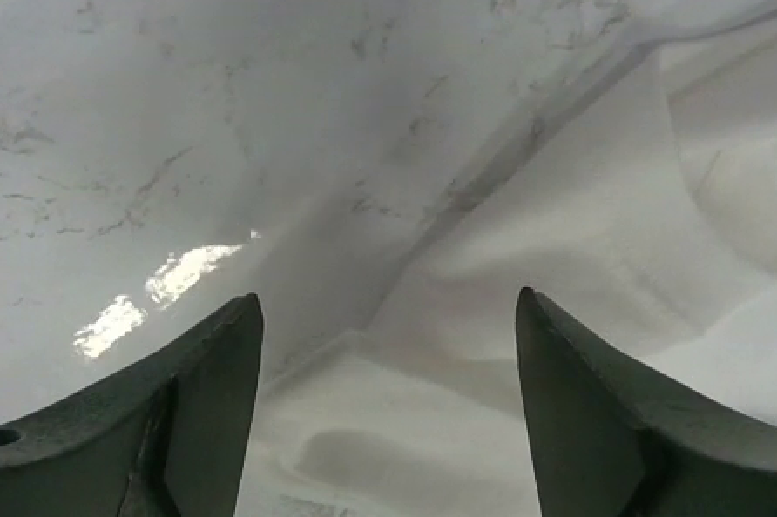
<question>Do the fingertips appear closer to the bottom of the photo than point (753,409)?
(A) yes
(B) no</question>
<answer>(B) no</answer>
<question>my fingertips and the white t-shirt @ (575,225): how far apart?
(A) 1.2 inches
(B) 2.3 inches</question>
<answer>(B) 2.3 inches</answer>
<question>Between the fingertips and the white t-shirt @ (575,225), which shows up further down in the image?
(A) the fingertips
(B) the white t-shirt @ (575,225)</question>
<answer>(A) the fingertips</answer>
